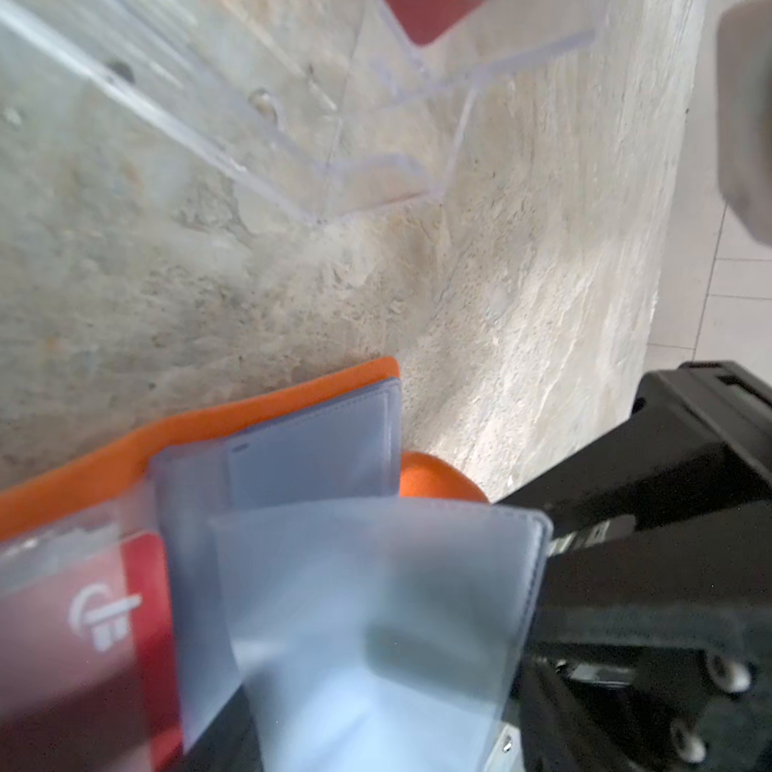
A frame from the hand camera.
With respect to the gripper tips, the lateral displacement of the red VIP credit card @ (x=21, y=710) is 2 inches to the left.
